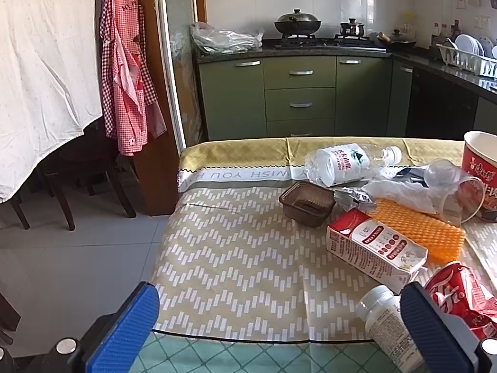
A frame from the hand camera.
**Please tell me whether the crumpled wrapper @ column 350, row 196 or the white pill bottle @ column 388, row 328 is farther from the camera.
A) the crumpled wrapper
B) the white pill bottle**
A) the crumpled wrapper

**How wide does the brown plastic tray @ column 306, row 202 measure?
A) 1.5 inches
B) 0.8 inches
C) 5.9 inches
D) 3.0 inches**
D) 3.0 inches

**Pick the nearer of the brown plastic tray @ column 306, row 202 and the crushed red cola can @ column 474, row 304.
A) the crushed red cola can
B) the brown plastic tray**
A) the crushed red cola can

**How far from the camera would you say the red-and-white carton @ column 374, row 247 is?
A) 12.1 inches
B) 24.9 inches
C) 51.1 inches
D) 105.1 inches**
A) 12.1 inches

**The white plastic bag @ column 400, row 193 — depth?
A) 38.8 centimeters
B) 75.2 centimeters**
A) 38.8 centimeters

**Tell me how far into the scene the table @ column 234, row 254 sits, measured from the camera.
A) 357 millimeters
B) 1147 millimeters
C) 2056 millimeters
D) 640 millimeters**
A) 357 millimeters

